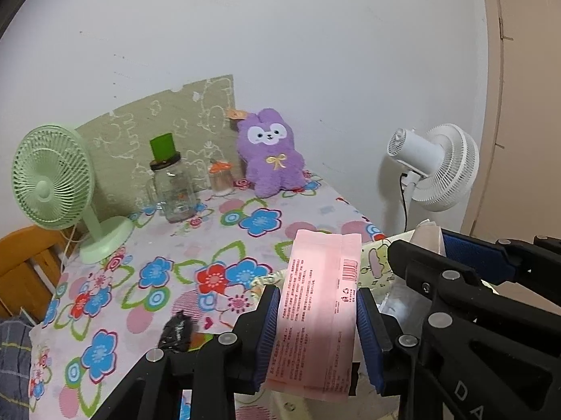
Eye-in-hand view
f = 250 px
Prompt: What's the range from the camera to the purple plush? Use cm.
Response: I'd estimate 51.9 centimetres.

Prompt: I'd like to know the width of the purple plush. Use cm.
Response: Somewhere near 11.7 centimetres.

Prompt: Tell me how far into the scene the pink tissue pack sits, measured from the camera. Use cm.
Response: Looks like 10.1 centimetres.

